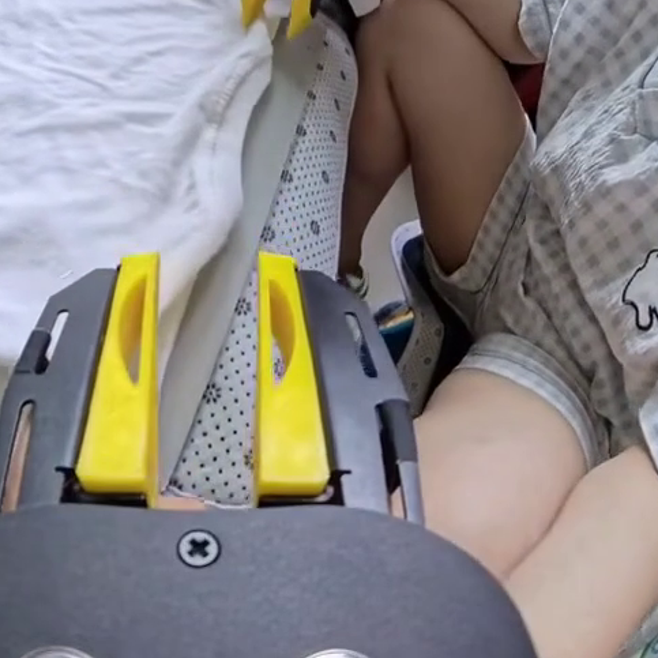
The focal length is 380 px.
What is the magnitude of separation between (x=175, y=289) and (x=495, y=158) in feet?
1.289

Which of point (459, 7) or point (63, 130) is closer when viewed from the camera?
point (63, 130)

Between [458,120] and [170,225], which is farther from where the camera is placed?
[458,120]

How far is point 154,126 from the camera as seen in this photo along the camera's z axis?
8.09 inches

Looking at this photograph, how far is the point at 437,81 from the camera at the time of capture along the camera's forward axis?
1.236 ft

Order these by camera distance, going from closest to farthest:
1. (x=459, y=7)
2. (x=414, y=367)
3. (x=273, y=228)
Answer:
(x=273, y=228) < (x=459, y=7) < (x=414, y=367)

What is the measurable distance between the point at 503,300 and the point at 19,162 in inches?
18.47

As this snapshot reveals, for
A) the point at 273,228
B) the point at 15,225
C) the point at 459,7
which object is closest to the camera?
the point at 15,225

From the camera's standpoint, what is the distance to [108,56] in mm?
201

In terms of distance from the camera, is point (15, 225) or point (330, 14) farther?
point (330, 14)

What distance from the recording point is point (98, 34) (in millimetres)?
201

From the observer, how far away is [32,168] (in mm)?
161

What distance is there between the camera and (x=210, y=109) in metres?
0.225

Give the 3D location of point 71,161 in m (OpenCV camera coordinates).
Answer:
(-0.149, -0.097, 0.174)

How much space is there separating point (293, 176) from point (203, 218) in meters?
0.085

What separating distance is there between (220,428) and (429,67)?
16.71 inches

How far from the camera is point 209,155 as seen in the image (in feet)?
0.710

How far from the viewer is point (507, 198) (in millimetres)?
414

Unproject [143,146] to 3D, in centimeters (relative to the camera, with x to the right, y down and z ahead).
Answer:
(-11.2, -11.3, 19.9)

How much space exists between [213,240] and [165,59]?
165mm

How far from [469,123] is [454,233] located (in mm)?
135

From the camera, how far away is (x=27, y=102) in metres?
0.165

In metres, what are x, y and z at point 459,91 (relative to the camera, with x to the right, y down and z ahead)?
(0.165, -0.252, 0.378)
